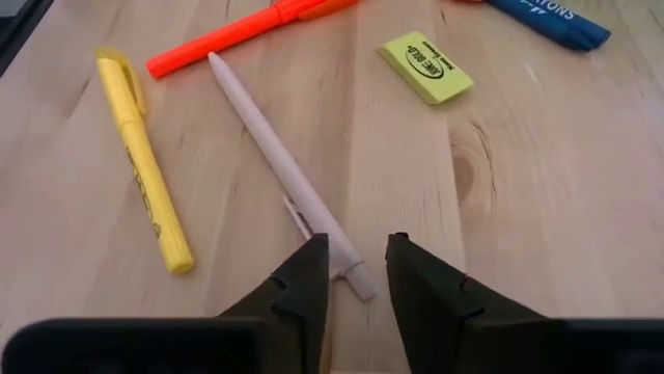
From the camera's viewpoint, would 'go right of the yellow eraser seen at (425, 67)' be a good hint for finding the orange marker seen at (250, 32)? no
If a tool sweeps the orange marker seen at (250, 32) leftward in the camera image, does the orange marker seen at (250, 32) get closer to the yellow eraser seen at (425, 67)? no
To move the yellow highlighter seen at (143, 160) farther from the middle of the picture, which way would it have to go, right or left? left
